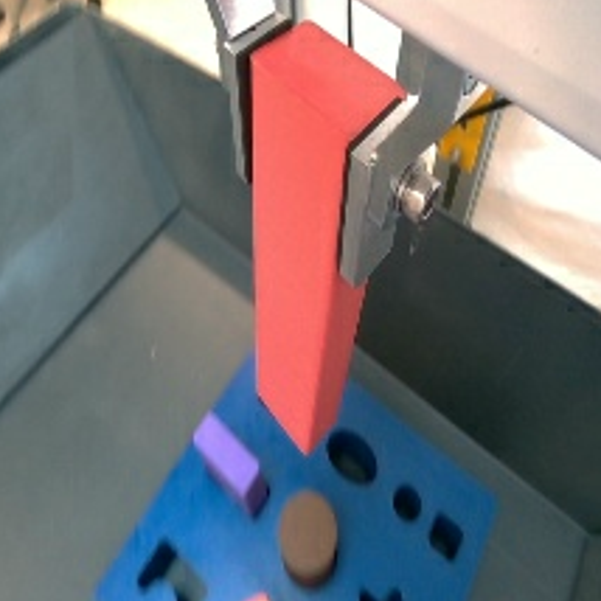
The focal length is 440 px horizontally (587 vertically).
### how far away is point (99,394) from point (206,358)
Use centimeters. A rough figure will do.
11

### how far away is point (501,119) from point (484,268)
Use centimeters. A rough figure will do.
11

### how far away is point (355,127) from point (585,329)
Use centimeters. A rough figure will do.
29

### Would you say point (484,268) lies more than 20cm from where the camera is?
Yes.

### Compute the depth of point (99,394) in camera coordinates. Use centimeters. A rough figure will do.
46

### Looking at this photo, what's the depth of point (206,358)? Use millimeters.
472

